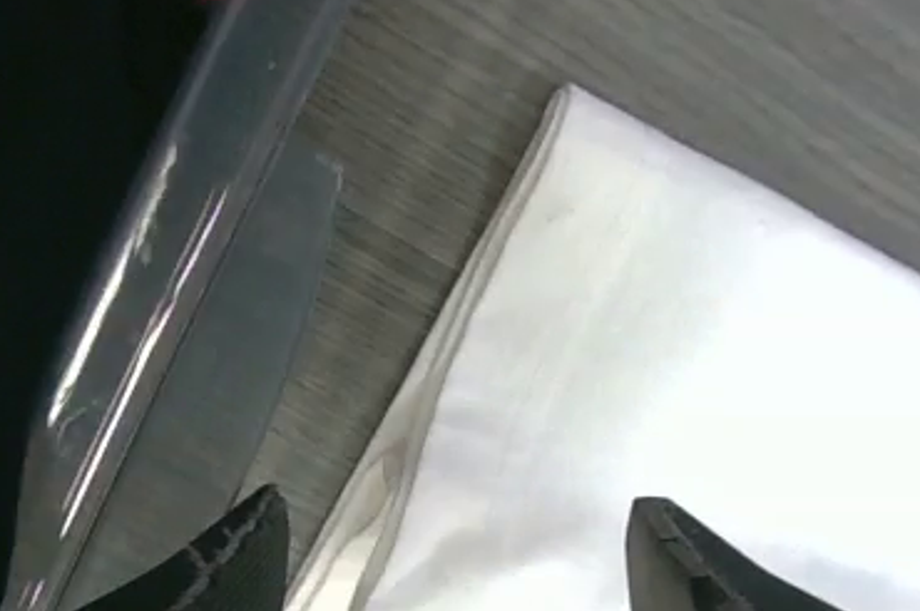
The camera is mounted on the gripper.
To spot the cloth at <652, 334> near the beginning of an edge-to-edge sweep of the photo, should the sweep begin at the left or right edge? -> Right
If the camera swivels sideways, in which direction, left or right, does the cloth at <652, 334> get centred before it is lost? -> Right
